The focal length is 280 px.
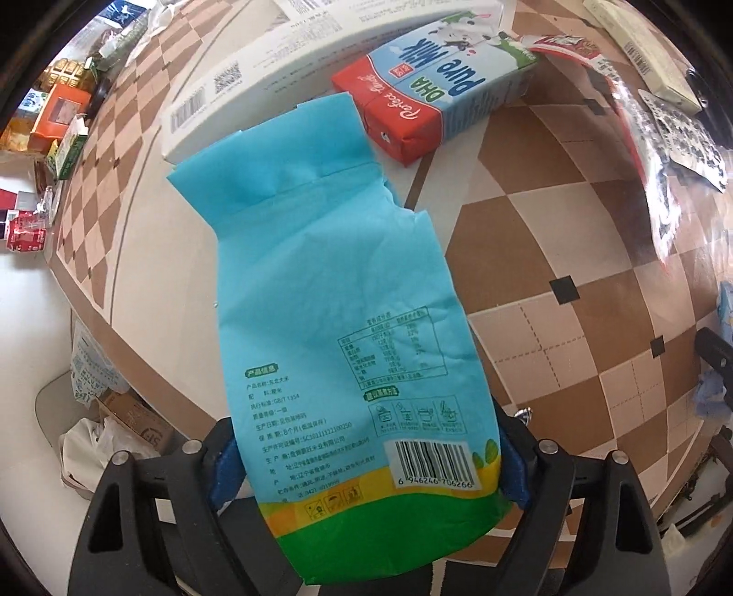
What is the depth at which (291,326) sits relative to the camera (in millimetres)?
86

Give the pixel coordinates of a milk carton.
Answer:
(439, 87)

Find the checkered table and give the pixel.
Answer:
[572, 256]

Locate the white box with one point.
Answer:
(257, 87)

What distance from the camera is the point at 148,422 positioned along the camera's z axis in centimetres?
47.6

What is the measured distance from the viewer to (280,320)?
0.09 m

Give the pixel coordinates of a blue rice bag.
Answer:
(347, 330)

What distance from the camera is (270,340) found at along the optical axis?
0.281 ft

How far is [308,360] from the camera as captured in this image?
8.5 centimetres
